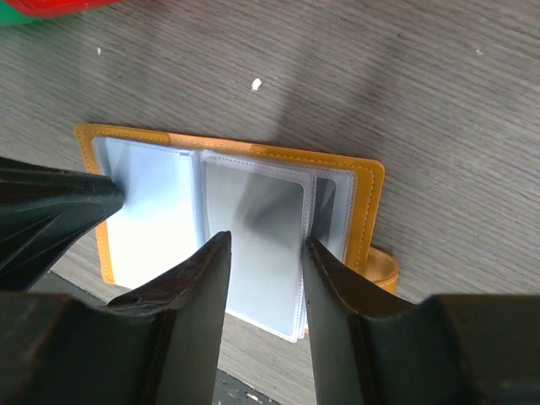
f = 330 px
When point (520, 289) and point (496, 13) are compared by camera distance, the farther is point (520, 289).
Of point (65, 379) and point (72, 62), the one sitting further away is point (72, 62).
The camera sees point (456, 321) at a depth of 33mm.
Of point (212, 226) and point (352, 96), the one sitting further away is point (212, 226).
